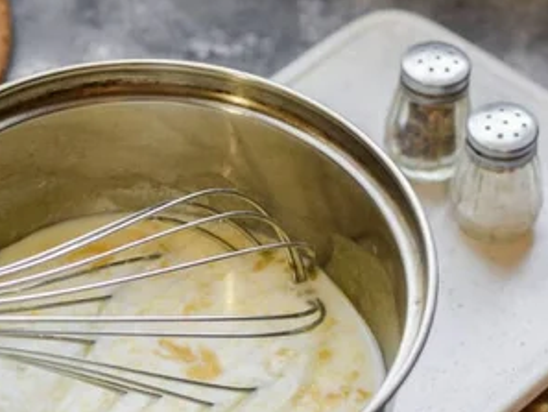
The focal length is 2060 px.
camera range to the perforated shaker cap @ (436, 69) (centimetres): 66.3
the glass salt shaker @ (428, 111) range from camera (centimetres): 66.8
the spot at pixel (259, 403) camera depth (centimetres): 59.1
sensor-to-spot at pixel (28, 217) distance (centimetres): 64.3
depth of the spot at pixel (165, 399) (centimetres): 59.1
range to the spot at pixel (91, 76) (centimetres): 61.3
